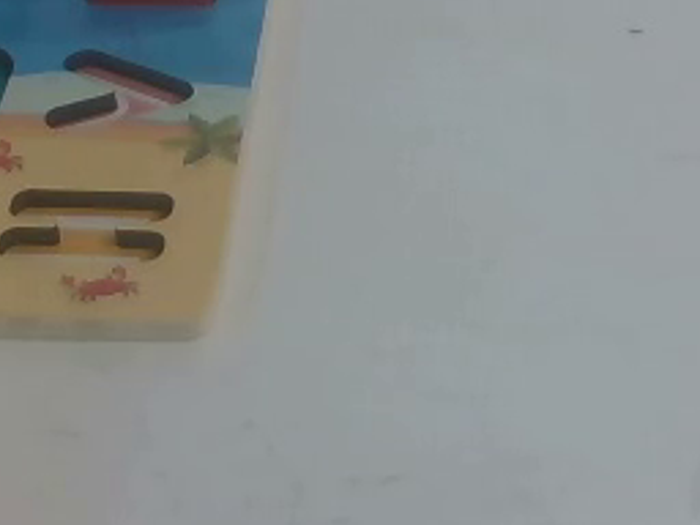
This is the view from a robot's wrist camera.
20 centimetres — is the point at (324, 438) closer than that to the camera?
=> nope
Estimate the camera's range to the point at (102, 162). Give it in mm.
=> The camera is 370 millimetres from the point at (102, 162).
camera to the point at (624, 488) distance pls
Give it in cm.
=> Looks like 29.6 centimetres.
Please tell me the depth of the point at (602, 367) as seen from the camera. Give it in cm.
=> Somewhere near 32.0 centimetres.
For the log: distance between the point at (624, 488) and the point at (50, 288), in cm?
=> About 12.4 centimetres.
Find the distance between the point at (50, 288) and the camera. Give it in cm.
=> Around 33.8 centimetres.
